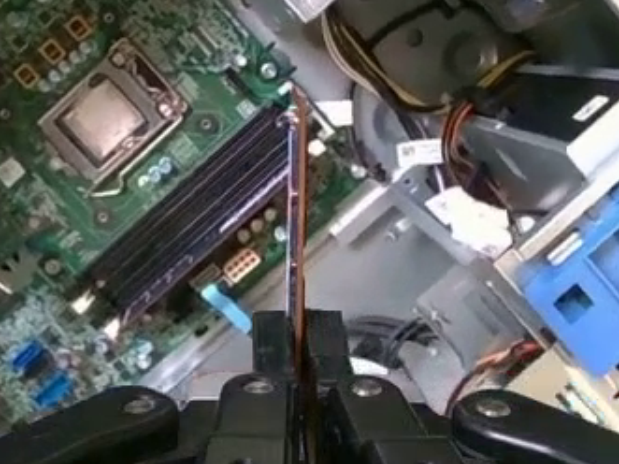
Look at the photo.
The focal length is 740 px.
I'm wondering whether the square silver processor chip at (122, 107) is less wide than 6 inches. Write 1 for yes and 0 for no.
1
